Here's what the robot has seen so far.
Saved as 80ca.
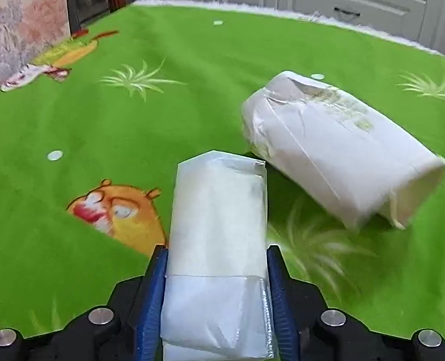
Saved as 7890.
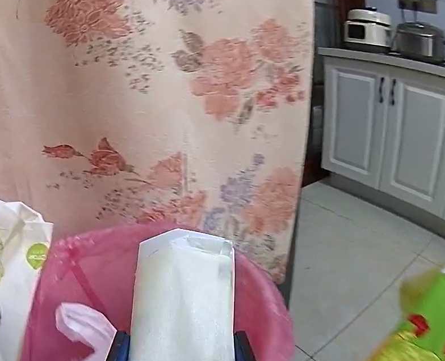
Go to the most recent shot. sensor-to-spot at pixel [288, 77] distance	20.2 inches
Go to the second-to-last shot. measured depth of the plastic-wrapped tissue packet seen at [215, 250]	4.2 inches
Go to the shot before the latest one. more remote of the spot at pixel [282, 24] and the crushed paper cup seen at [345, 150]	the spot at pixel [282, 24]
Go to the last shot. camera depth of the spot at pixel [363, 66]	61.9 inches
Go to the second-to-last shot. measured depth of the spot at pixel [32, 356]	2.4 inches
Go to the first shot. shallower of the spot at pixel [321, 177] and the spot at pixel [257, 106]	the spot at pixel [321, 177]
